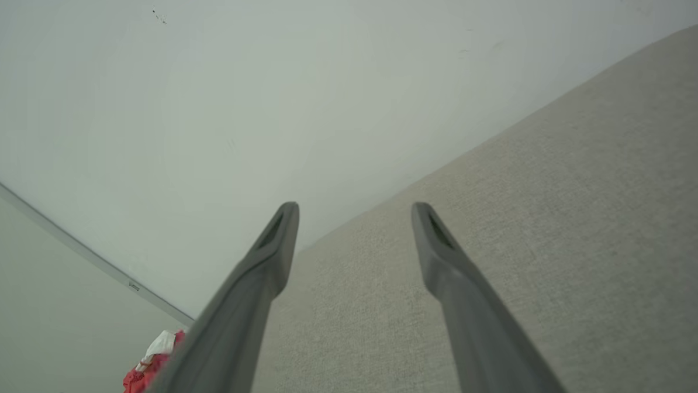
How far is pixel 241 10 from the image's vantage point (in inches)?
20.12

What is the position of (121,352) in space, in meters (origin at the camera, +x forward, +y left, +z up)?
(0.866, 0.709, -0.487)

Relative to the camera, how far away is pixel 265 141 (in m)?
0.64

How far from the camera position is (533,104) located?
525 millimetres

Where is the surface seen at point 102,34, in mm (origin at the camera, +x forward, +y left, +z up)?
(561, 506, 331)

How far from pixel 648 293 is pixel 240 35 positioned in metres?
0.65

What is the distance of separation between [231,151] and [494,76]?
57.3 centimetres

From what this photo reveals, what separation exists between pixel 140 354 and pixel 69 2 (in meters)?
0.98

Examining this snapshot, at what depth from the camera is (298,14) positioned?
0.50 m

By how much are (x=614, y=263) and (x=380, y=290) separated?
202 mm

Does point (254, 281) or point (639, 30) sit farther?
point (639, 30)

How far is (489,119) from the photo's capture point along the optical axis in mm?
553

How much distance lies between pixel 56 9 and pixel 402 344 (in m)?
0.87

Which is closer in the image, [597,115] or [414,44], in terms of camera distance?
[597,115]

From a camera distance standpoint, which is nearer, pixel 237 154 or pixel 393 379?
pixel 393 379

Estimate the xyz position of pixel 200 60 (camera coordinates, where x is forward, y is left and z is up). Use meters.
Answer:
(0.567, 0.299, 0.274)

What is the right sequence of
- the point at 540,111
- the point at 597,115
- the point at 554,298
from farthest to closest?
the point at 540,111, the point at 597,115, the point at 554,298

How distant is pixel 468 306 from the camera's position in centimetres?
6.9

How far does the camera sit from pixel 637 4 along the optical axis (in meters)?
0.42

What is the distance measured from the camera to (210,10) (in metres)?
0.52

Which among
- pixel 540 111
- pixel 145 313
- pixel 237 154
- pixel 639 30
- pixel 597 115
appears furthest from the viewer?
pixel 145 313

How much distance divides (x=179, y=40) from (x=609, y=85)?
2.309ft

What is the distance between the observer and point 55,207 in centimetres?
85.2
